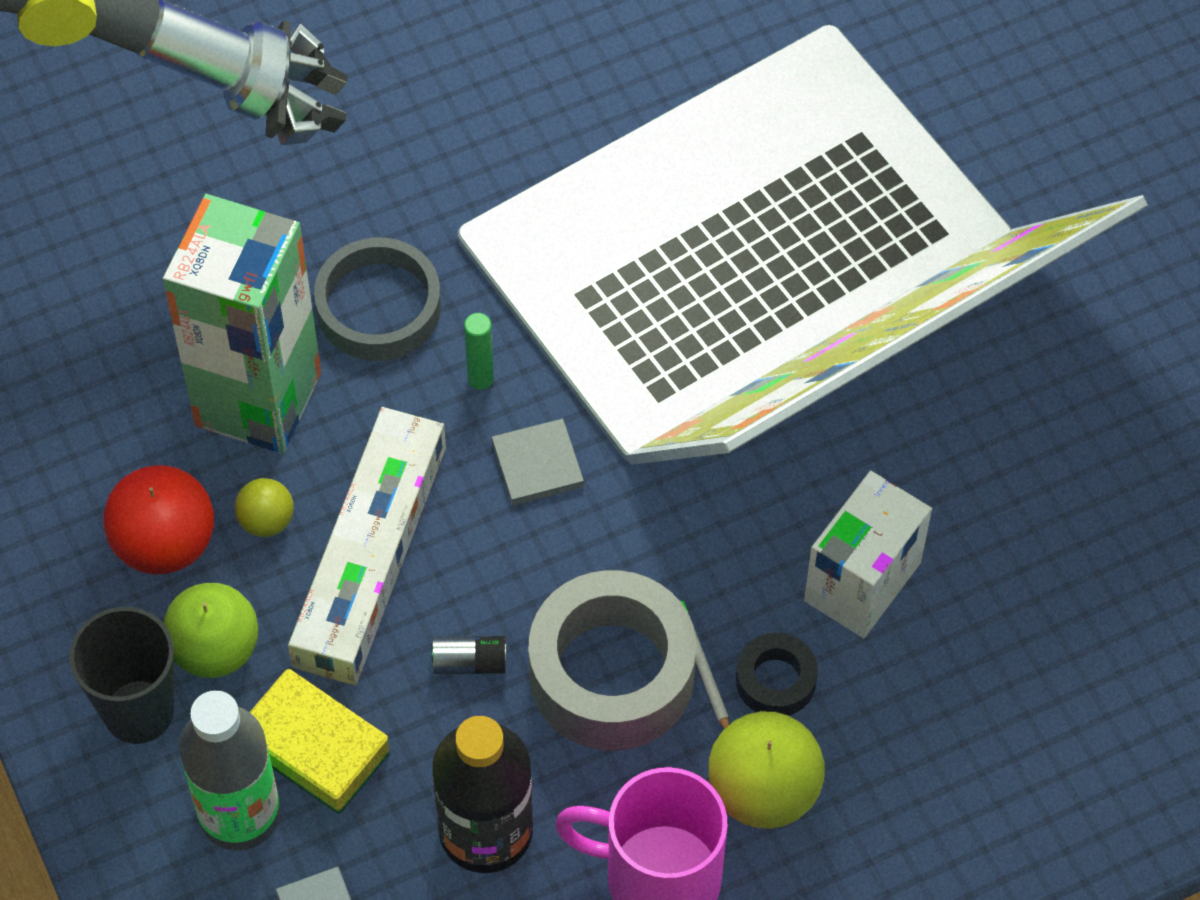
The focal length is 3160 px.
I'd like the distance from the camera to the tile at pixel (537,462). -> It's roughly 2.27 m from the lens.
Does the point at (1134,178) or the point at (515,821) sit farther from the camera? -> The point at (1134,178) sits farther back.
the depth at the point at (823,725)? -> The depth is 2.18 m.
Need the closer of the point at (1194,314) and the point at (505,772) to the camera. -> The point at (505,772) is nearer.
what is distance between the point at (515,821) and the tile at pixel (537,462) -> My estimate is 0.31 m.
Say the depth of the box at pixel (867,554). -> The box at pixel (867,554) sits about 2.15 m away.
